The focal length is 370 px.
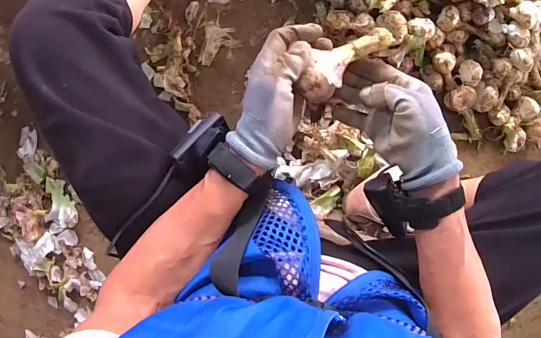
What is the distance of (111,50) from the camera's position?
12.91 inches

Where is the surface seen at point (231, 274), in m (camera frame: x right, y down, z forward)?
(-0.034, 0.088, 0.296)

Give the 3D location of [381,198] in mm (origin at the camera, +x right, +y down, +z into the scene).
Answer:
(115, 33, 371)

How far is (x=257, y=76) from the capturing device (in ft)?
1.081

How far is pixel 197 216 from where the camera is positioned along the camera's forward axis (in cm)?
34.1

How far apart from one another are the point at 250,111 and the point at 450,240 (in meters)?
0.225

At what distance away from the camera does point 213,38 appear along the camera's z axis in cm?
65.1

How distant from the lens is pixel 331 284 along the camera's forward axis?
1.068 ft

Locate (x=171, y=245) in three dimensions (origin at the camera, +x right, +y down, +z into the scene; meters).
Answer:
(-0.095, 0.075, 0.336)

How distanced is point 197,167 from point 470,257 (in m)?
0.290

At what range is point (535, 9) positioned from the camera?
0.514 m

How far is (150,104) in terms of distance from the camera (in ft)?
1.208

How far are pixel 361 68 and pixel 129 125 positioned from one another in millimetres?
245

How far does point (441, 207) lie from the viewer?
0.319m

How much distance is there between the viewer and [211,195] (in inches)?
13.51
